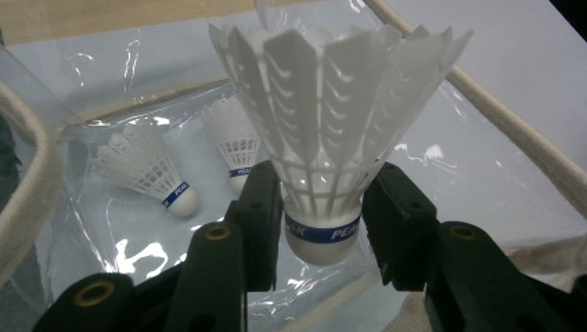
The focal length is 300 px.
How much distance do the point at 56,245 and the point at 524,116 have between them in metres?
0.549

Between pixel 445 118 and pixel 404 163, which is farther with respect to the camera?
pixel 445 118

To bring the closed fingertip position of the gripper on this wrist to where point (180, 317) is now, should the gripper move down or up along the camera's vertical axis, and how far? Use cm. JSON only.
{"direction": "down", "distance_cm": 1.7}

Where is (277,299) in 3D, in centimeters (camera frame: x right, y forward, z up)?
(-1.4, 24.9, -11.1)

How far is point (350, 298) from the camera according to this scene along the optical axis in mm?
264

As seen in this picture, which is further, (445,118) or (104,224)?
(445,118)

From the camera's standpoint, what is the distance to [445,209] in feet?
1.064

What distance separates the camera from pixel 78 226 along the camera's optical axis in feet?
0.796

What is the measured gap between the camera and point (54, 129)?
25.9cm

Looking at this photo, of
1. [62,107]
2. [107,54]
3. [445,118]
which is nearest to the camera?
[62,107]

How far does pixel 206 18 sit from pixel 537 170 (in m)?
0.447

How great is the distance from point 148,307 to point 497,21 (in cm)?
60.8

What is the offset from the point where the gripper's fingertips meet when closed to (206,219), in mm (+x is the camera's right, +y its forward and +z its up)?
(-86, 150, -39)

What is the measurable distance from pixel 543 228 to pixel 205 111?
39.6 centimetres

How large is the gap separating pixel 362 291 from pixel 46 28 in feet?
1.299

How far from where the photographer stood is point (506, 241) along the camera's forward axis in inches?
12.90

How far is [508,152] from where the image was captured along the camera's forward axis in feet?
1.240

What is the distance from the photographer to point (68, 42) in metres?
0.294

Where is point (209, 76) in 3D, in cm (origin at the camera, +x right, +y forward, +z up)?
(-8.8, 31.4, 9.4)

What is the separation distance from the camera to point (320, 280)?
0.264 m

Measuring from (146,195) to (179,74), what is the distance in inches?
5.15

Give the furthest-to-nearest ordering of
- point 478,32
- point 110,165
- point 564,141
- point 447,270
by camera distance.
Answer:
point 478,32 > point 564,141 > point 110,165 > point 447,270

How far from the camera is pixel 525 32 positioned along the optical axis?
0.485 meters

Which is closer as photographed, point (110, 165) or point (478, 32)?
point (110, 165)

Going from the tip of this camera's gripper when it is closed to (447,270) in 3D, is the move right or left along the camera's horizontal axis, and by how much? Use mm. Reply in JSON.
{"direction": "right", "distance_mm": 22}

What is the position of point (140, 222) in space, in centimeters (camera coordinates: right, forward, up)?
(-12.9, 25.2, -4.7)

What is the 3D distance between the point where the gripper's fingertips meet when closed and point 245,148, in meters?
0.156
